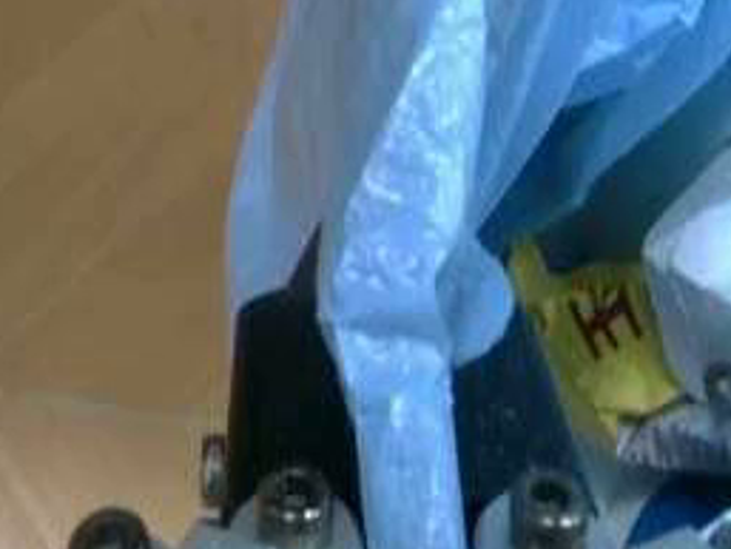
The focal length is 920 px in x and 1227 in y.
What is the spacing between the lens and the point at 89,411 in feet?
2.61

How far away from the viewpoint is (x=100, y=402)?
0.80 meters

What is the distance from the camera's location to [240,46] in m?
0.92

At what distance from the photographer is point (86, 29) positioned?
88.3 cm

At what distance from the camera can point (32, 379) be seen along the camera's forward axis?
0.79m

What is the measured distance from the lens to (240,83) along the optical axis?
35.50 inches

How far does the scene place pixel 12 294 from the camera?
80.2 centimetres

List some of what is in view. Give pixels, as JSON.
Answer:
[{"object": "light-blue bag", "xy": [416, 240]}]

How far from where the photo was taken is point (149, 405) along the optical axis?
81.2 cm

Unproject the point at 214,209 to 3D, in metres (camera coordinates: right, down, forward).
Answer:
(-0.140, -0.046, 0.853)

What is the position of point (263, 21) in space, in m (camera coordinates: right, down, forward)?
(-0.103, -0.190, 0.925)
